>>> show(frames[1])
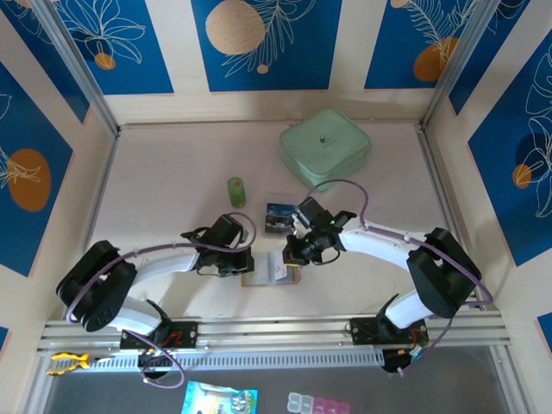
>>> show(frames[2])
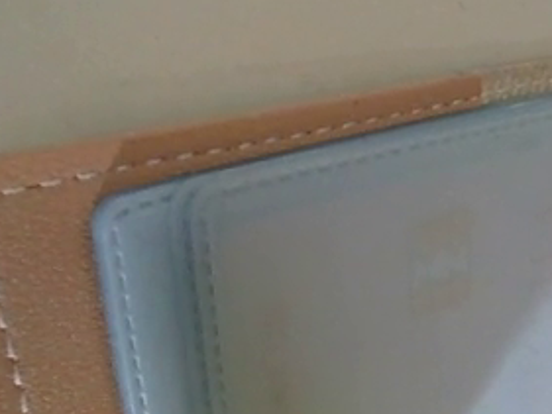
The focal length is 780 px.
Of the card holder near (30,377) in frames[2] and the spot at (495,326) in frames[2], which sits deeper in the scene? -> The spot at (495,326) in frames[2]
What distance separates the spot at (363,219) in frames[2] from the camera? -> About 0.09 m
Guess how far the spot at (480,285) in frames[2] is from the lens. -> About 0.10 m
